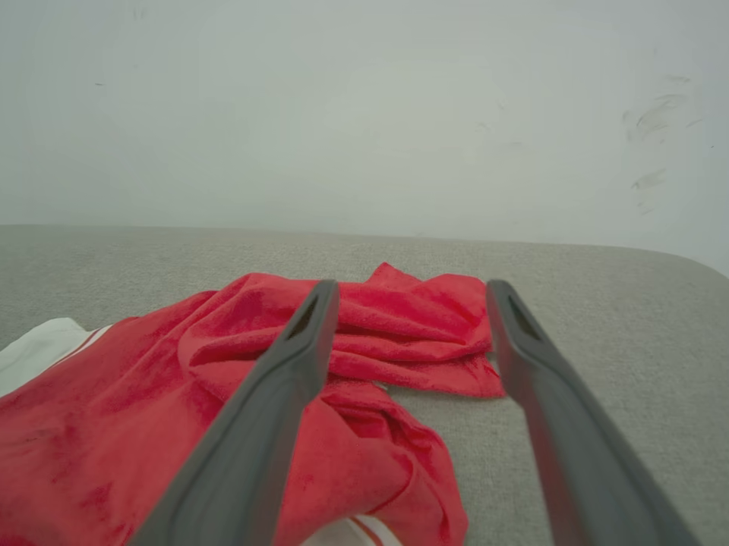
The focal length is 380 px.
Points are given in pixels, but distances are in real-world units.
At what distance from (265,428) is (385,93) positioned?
0.55 metres

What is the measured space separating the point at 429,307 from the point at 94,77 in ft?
2.23

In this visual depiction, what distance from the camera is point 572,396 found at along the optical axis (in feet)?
0.22

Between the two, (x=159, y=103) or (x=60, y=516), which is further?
(x=159, y=103)

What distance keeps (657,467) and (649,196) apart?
0.51 m

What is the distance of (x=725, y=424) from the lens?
0.646 feet

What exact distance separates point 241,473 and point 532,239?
0.63 m

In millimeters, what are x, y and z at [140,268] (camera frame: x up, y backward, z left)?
(4, -391, 222)

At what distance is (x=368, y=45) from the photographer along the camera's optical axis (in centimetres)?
51.1

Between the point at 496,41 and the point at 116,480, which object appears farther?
the point at 496,41

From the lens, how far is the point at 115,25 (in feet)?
1.86

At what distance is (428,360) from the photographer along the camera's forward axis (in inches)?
9.36

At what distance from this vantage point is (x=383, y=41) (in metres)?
0.50

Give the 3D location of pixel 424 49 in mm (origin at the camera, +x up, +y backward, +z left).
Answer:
(310, -499, -82)

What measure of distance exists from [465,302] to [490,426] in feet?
0.28

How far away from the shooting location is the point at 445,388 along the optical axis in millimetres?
224

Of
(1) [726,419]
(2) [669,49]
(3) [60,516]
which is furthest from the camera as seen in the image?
(2) [669,49]

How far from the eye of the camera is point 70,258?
42.7cm

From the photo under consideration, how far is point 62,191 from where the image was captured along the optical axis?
0.74 m

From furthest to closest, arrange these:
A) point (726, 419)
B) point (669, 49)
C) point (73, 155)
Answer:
point (73, 155)
point (669, 49)
point (726, 419)

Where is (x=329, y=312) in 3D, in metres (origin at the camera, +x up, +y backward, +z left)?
(-0.010, -0.100, 0.009)

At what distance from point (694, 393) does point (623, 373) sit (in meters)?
0.04

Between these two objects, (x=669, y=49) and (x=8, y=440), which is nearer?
(x=8, y=440)
